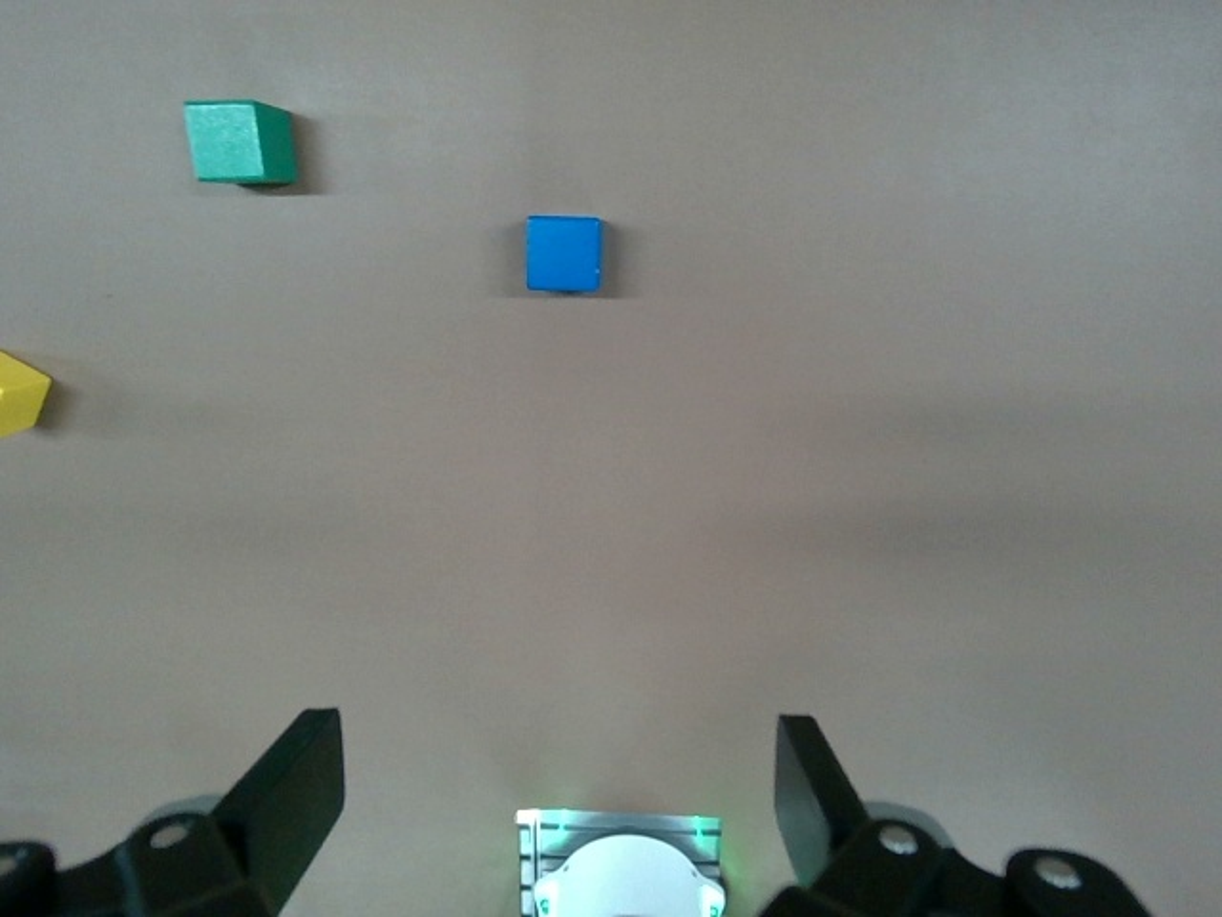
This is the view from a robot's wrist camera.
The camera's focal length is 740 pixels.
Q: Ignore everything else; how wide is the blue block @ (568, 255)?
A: 5.4 cm
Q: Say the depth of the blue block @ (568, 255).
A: 51.1 cm
